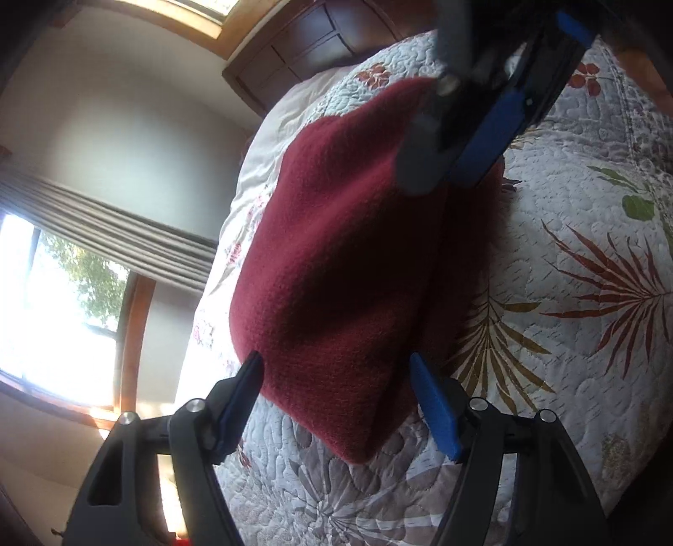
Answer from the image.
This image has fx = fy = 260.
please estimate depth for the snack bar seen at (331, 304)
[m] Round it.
Can't see any snack bar.

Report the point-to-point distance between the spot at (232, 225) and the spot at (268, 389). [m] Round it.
1.05

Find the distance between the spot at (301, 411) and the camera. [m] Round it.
0.11

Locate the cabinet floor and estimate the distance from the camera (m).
Not found.

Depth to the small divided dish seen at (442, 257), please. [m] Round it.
Small divided dish not found.

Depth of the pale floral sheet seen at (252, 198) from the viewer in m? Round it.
0.97

